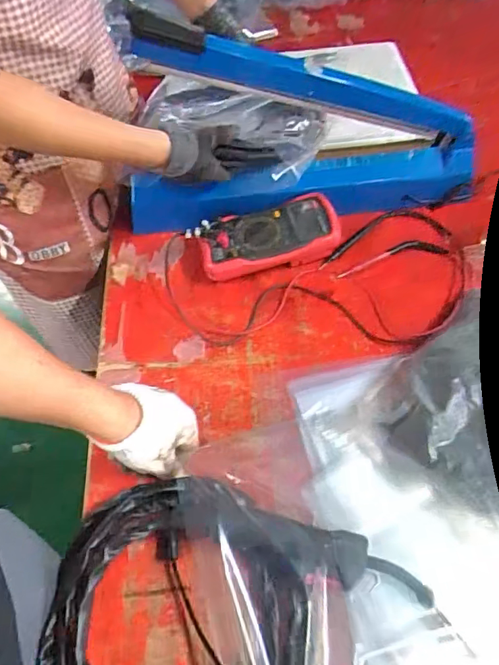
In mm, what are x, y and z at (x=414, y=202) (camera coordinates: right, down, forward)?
(255, -201, 771)

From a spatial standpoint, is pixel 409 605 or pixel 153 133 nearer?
pixel 409 605

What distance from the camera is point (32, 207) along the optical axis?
2.206 ft

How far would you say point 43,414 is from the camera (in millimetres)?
414

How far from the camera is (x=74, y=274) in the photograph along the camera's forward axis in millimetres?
755

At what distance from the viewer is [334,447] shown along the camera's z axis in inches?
22.70

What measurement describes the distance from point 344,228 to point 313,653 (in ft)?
1.79

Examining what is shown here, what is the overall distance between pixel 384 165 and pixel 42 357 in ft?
1.86

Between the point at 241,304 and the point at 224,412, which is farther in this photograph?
the point at 241,304

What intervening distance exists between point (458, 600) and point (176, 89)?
766 millimetres

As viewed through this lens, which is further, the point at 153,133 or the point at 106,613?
the point at 153,133

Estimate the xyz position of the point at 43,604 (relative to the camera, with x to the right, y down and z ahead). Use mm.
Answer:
(-196, 259, 474)

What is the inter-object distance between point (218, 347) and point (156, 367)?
8.5 centimetres

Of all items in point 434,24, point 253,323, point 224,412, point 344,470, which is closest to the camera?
point 344,470

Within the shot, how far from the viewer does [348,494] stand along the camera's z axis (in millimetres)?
549

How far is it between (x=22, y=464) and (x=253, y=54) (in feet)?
3.96

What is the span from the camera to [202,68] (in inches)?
23.63

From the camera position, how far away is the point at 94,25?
631mm

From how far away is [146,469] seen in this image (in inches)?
19.61

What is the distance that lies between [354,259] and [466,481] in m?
0.35

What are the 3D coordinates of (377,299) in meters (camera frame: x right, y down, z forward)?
(0.179, -0.045, 0.695)

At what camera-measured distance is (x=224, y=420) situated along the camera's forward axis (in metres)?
0.61

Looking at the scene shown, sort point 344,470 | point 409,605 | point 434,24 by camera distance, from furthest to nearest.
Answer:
point 434,24, point 344,470, point 409,605
